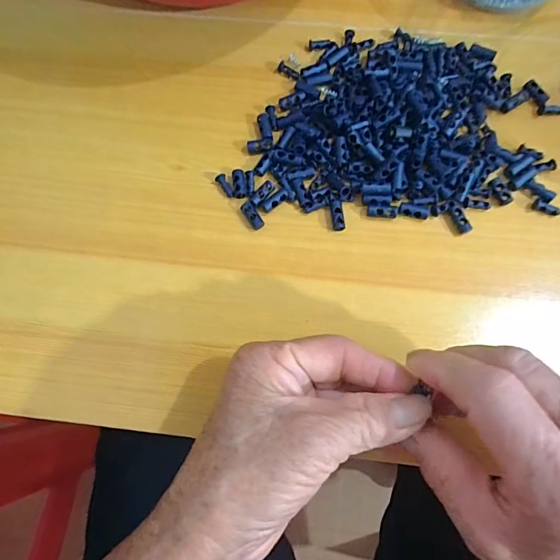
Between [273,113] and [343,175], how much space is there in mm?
68

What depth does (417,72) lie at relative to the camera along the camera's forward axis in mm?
286

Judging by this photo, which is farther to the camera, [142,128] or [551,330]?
[142,128]

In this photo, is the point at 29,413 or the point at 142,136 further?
the point at 142,136

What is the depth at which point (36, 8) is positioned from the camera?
1.023ft

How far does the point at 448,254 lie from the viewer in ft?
0.848

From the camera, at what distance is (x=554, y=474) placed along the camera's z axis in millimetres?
137

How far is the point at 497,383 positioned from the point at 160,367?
0.578 ft

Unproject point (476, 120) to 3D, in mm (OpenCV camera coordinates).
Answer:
(133, -108, 278)

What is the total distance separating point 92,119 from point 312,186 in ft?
0.530

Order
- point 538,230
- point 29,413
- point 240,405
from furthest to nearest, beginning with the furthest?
point 538,230, point 29,413, point 240,405

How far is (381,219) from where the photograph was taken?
0.266 meters

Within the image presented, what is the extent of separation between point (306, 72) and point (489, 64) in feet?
0.421

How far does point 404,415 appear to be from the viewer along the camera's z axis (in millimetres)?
179

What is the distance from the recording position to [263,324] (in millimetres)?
249

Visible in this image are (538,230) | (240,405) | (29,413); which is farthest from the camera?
(538,230)

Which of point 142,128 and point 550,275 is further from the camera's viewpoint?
point 142,128

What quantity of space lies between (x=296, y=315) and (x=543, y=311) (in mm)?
151

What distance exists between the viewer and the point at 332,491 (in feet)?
2.271

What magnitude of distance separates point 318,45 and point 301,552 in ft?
2.322

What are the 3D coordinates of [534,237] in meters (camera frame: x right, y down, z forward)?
(0.162, -0.027, 0.262)

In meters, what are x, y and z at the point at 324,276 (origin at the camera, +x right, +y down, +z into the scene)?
(0.028, -0.002, 0.256)

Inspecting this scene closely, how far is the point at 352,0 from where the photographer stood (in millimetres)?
311
